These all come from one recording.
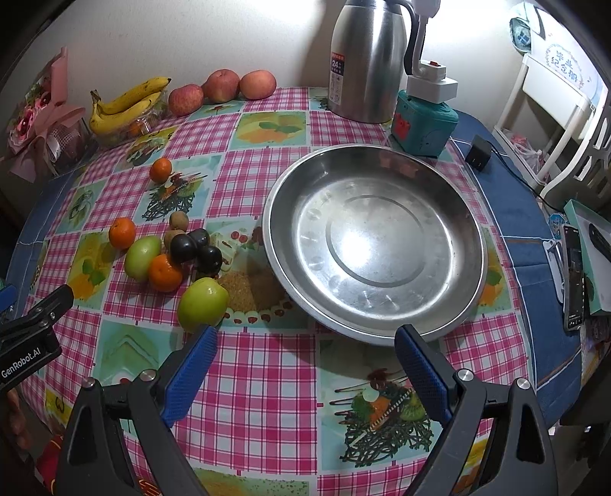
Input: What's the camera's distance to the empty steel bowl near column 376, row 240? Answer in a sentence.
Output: That's 9.4 in.
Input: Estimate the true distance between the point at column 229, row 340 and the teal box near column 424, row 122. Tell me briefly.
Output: Around 13.8 in.
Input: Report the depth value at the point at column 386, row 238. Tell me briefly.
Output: Maybe 9.4 in.
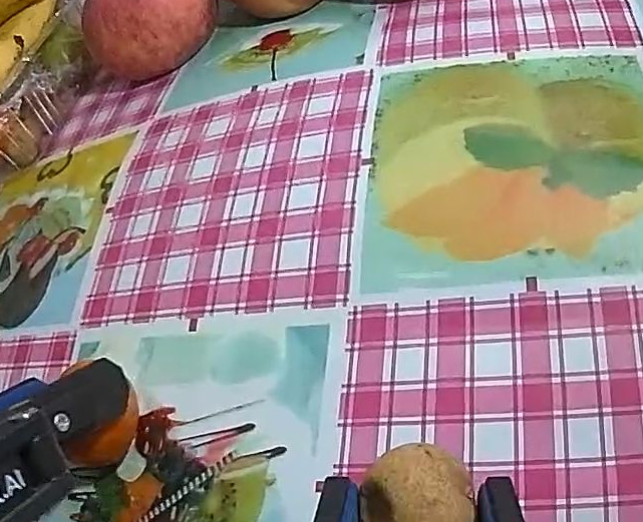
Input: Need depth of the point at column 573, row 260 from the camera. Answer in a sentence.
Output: I'd estimate 7.5 in.
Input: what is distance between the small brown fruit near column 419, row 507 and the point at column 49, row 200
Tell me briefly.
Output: Around 11.1 in, point to point.
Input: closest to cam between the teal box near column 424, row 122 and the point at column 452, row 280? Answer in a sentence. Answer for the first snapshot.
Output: The point at column 452, row 280 is closer to the camera.
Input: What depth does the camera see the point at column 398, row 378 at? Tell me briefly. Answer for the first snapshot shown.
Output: 6.7 in, roughly.
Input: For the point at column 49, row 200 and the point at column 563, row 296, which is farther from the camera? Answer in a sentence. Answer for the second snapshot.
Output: The more distant is the point at column 49, row 200.
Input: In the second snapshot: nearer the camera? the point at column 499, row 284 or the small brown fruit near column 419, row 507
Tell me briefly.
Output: Going with the small brown fruit near column 419, row 507.
